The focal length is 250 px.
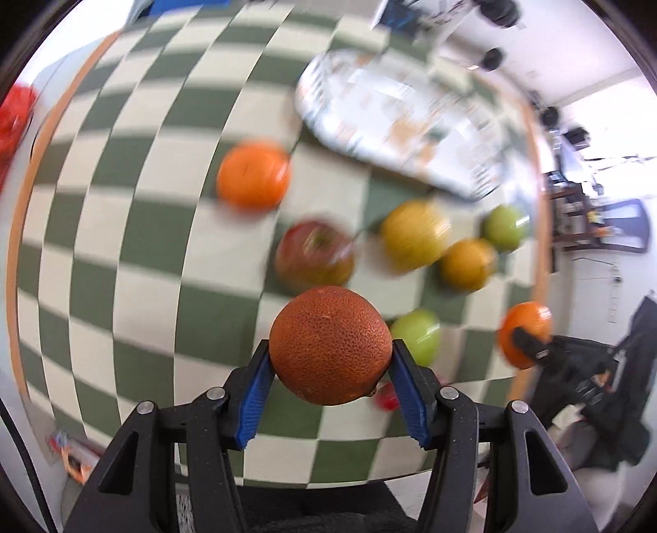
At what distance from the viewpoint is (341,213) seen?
0.753ft

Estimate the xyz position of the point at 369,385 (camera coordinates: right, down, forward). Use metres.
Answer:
(0.016, 0.044, 0.096)

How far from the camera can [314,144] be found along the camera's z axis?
0.223 meters

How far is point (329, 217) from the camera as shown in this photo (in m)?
0.227

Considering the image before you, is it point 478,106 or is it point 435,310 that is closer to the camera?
point 435,310

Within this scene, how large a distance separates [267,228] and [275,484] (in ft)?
0.926

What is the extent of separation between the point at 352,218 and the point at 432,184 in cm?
10.7

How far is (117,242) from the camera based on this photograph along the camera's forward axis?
0.180m

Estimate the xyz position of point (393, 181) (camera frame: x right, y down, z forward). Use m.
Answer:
(0.065, -0.100, 0.241)

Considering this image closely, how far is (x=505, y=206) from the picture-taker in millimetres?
234

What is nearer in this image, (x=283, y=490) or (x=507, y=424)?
(x=507, y=424)

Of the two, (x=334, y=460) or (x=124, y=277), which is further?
(x=334, y=460)

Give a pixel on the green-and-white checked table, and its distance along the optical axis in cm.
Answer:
(123,246), 18.2 cm

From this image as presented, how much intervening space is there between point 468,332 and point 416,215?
0.544ft

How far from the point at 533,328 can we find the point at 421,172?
0.185m

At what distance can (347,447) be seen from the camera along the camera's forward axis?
0.233 metres

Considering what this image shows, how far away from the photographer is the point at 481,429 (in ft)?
0.186

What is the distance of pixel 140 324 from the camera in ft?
0.615
